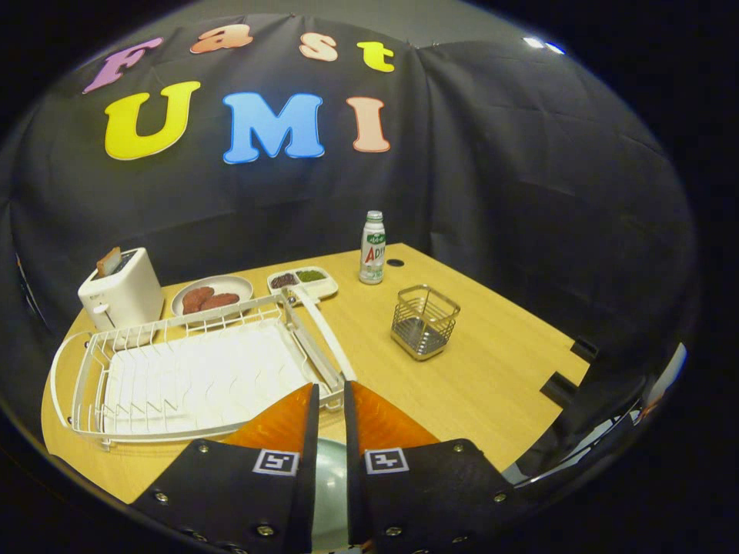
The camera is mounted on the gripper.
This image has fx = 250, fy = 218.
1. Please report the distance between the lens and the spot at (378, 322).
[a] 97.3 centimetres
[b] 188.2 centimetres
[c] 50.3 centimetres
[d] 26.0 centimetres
c
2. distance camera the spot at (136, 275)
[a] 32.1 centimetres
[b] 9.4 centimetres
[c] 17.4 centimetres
a
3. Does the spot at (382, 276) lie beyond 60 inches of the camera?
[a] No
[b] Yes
a
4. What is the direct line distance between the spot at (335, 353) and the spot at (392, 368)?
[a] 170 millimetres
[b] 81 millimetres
a
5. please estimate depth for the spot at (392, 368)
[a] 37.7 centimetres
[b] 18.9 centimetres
a
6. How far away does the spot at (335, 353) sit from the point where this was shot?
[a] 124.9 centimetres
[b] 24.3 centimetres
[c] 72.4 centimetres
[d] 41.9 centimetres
b
